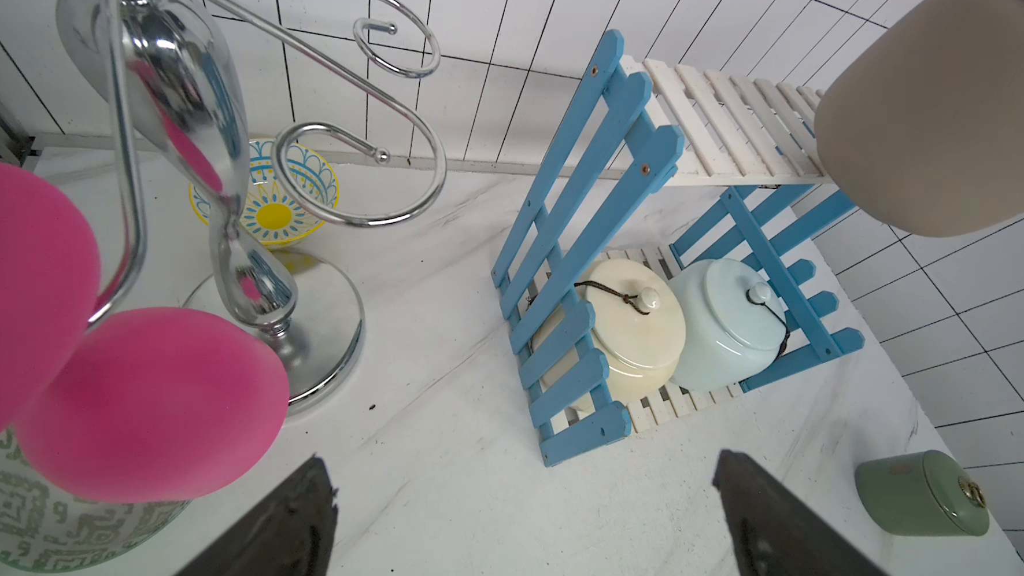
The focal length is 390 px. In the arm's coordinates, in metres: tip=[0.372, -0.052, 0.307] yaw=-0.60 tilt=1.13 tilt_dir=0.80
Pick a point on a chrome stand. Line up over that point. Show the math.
Chrome stand: at (141, 37)
Going straight down, the gripper lands at: (395, 528)
Gap right in the image ≈ -0.136 m
Gap up in the image ≈ 0.121 m
Image right, in the arm's axes = (cos(yaw), sin(yaw)) = (cos(-0.60), sin(-0.60)) = (0.825, -0.565)
Image up, in the arm's axes = (-sin(yaw), cos(yaw)) = (0.565, 0.825)
Move = gap right * image right + gap up * image up = -0.136 * (0.825, -0.565) + 0.121 * (0.565, 0.825) = (-0.044, 0.177) m
Goal = tip + move = (0.372, -0.052) + (-0.044, 0.177) = (0.328, 0.125) m
Length of the move = sqrt((-0.044)^2 + 0.177^2) = 0.182 m
Already lined up (within 0.02 m)? 0.182 >= 0.02, so no
